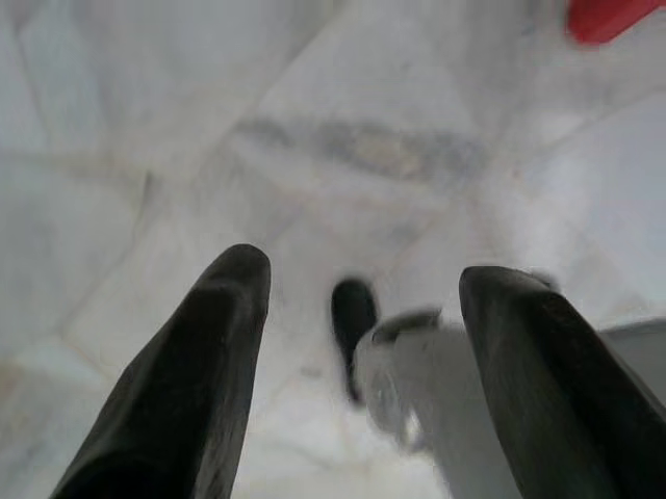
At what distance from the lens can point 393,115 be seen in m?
0.646

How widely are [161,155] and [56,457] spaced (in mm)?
493

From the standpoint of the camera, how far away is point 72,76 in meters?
0.634

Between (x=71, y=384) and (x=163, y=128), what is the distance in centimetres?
41.7

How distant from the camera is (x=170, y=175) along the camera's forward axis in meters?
0.640

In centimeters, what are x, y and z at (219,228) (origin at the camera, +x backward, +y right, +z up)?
(-64.5, -17.9, 3.3)

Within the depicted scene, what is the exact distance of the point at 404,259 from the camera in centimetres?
65.2

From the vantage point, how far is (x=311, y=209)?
646 millimetres

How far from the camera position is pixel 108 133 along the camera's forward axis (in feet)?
2.088

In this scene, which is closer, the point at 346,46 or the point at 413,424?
the point at 413,424

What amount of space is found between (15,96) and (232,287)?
76.2 cm

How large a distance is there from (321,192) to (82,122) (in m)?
0.376

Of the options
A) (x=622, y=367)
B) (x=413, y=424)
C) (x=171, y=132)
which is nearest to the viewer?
(x=622, y=367)

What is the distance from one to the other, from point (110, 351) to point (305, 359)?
299 mm

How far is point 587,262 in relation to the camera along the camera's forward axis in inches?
26.06

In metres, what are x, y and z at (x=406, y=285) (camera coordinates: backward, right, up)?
(-0.653, 0.108, -0.055)

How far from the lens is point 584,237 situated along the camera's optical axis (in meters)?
0.661

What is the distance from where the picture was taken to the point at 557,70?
2.145 feet

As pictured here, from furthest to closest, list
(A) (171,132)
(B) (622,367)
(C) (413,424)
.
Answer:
(A) (171,132)
(C) (413,424)
(B) (622,367)

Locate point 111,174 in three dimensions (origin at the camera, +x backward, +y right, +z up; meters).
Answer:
(-0.638, -0.340, 0.115)

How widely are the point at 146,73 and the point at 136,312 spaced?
364 millimetres

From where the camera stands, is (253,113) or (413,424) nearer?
(413,424)

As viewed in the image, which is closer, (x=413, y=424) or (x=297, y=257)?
(x=413, y=424)
